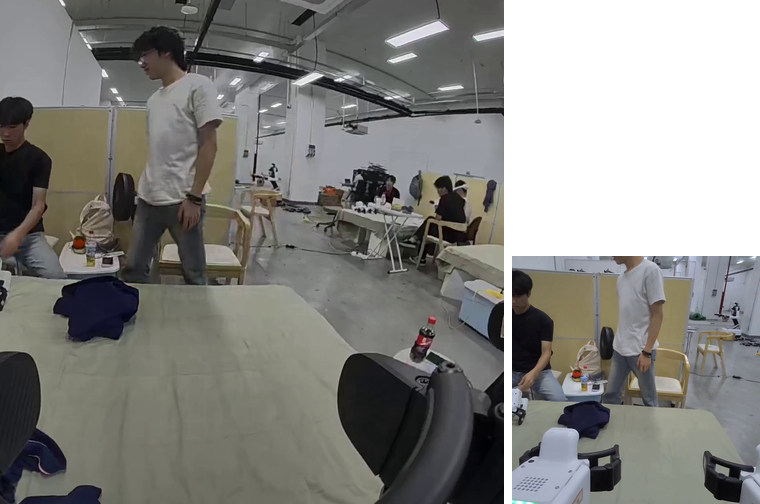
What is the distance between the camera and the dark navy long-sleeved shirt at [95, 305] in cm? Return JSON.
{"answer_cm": 75}
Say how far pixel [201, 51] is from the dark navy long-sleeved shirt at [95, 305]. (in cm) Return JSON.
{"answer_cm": 689}
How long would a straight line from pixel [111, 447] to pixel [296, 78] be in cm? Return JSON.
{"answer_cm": 774}
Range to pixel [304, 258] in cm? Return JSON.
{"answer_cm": 334}
